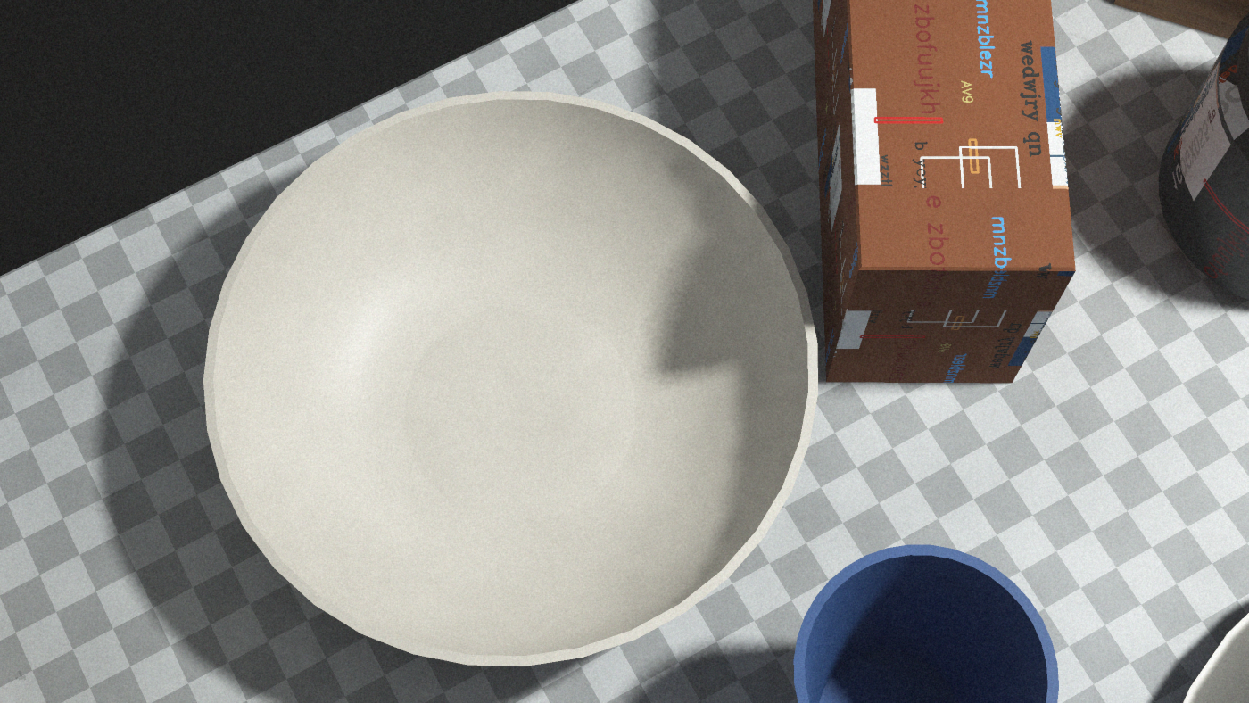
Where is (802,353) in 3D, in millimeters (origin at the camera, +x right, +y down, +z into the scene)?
(55, 1, 554)

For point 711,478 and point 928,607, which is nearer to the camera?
point 928,607

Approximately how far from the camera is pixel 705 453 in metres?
0.58

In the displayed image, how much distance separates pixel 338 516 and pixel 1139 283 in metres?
0.28

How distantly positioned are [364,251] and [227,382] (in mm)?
69

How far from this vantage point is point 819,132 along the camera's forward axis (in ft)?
2.05

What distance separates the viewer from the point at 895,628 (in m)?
0.55

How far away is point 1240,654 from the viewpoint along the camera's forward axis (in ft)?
1.79

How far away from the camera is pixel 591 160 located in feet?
1.96

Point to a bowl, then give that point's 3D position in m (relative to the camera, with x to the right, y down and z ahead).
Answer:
(510, 378), at (-0.038, 0.009, 0.597)

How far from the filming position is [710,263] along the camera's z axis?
59.0cm

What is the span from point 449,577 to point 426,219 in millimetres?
121

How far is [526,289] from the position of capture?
608 millimetres

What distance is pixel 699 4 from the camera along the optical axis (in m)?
0.65

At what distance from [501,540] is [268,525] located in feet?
0.25

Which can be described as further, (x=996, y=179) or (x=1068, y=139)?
(x=1068, y=139)

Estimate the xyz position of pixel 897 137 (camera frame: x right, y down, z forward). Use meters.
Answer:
(0.080, -0.062, 0.527)
